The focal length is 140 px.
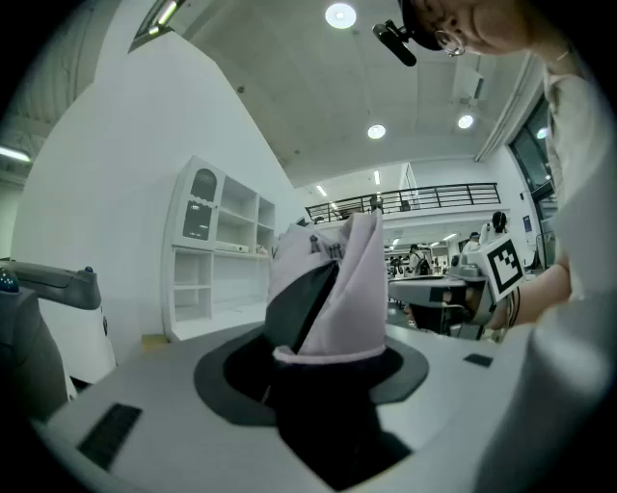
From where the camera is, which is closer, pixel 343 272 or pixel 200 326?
pixel 343 272

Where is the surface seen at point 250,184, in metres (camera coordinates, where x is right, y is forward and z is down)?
(-0.684, 1.545, -0.740)

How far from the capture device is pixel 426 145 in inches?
131.12

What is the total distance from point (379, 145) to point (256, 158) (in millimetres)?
4385

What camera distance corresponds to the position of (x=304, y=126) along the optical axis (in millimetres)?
3741

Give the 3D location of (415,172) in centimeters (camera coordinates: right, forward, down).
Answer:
(367.9, 402.9, -259.5)

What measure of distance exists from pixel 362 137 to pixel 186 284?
5544 mm

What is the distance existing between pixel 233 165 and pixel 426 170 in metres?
5.749

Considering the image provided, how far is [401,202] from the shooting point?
4.122m

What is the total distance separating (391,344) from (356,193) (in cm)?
653.5

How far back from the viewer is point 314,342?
0.068 metres

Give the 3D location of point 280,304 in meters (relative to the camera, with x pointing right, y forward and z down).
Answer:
(-0.018, 0.084, 0.035)

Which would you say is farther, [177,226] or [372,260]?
[177,226]

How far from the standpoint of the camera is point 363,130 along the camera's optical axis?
3.654 meters

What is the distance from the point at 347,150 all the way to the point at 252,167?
13.763ft

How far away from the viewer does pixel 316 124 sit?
12.028ft

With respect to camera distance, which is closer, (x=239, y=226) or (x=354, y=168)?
(x=239, y=226)

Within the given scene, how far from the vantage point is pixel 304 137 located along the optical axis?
4.111 m

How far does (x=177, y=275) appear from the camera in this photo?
2.752ft

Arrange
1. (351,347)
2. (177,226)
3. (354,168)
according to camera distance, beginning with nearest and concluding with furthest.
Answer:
(351,347) < (177,226) < (354,168)

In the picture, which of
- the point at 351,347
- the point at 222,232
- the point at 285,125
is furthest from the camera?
the point at 285,125

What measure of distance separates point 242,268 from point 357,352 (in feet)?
5.008

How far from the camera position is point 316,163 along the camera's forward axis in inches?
195.00
